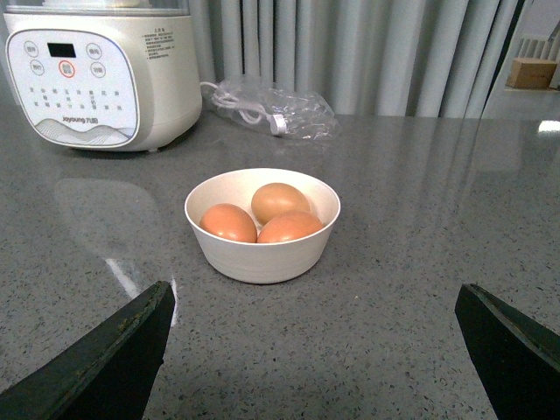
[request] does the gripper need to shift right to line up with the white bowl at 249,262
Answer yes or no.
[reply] No.
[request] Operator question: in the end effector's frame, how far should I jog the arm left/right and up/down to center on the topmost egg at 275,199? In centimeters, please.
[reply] Left: 1.3 cm, down: 6.4 cm.
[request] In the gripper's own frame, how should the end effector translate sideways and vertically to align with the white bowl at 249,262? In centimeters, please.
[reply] Left: 2.9 cm, down: 7.5 cm.
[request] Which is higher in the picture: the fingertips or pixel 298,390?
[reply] The fingertips.
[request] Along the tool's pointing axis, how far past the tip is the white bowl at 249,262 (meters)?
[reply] 0.110 m.
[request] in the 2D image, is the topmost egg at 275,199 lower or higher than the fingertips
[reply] Higher.
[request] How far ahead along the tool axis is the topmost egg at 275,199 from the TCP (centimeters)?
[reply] 18.0 cm.
